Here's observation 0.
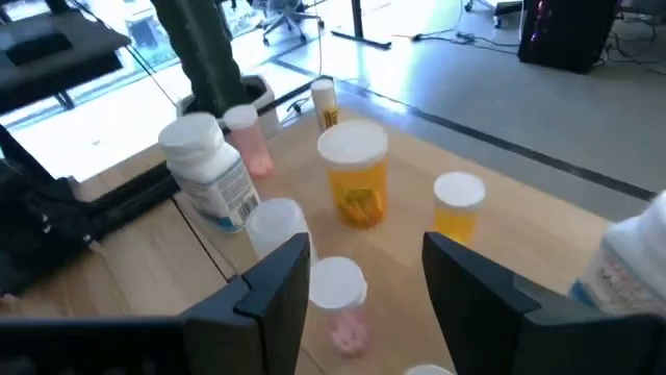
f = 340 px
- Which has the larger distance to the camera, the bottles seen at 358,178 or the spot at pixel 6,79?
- The spot at pixel 6,79.
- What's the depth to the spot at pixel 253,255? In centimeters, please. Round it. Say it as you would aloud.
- Twenty-four centimetres.
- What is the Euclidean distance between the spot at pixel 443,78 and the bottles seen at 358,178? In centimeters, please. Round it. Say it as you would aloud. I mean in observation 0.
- Two hundred forty-three centimetres.
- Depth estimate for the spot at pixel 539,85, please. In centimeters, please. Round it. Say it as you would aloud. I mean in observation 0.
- Two hundred seventeen centimetres.
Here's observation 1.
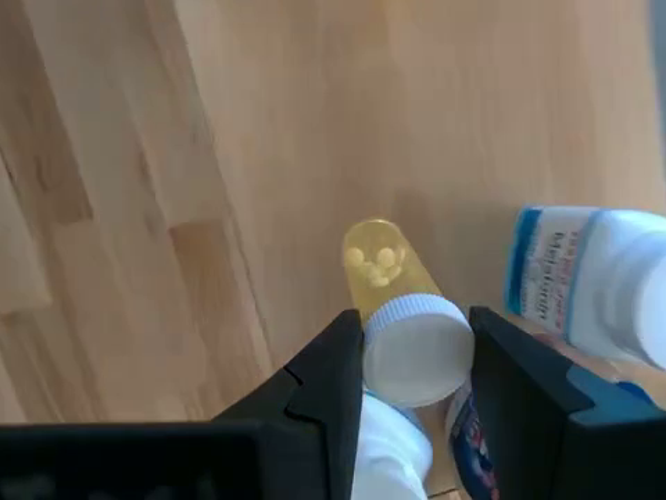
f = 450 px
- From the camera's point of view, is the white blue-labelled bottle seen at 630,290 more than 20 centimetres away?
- No.
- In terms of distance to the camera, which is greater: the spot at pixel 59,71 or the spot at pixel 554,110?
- The spot at pixel 59,71.
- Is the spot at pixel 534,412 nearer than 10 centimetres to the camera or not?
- Yes.
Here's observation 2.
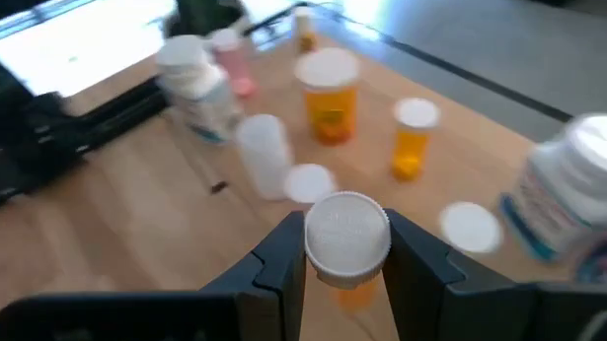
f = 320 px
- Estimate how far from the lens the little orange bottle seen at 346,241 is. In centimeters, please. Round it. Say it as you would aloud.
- Nine centimetres.
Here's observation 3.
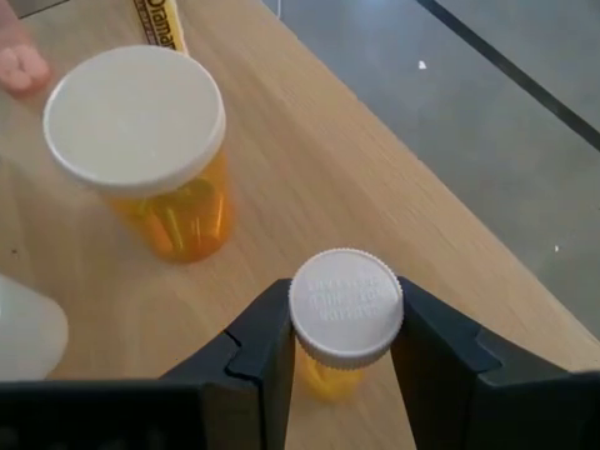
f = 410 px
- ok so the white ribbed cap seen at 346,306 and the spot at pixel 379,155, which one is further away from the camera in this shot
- The spot at pixel 379,155.
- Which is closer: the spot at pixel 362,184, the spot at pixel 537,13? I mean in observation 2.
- The spot at pixel 362,184.
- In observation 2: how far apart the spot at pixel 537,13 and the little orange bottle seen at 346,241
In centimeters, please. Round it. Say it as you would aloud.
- Two hundred sixty-eight centimetres.
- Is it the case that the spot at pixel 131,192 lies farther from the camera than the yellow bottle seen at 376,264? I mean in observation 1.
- Yes.
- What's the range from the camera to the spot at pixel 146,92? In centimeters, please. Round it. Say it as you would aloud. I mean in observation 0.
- Two hundred eighty-four centimetres.
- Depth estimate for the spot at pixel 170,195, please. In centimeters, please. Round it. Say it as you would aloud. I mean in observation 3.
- Eleven centimetres.
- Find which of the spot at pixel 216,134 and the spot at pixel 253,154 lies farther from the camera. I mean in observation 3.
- The spot at pixel 253,154.
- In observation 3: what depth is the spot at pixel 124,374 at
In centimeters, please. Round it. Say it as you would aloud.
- Fourteen centimetres.
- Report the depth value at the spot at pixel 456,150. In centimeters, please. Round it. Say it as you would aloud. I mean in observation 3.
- One hundred forty centimetres.
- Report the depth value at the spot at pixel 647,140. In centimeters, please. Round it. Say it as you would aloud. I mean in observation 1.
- Nineteen centimetres.
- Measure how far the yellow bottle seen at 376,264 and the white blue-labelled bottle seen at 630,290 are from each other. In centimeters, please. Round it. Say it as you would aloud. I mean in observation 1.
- Eight centimetres.
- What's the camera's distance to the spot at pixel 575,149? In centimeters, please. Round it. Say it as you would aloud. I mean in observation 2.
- Fourteen centimetres.
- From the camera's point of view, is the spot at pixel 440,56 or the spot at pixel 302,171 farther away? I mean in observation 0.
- The spot at pixel 440,56.
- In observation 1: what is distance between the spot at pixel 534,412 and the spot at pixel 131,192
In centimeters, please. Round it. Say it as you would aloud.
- Thirty-two centimetres.
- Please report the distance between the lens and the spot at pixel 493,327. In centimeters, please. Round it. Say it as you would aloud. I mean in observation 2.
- Five centimetres.
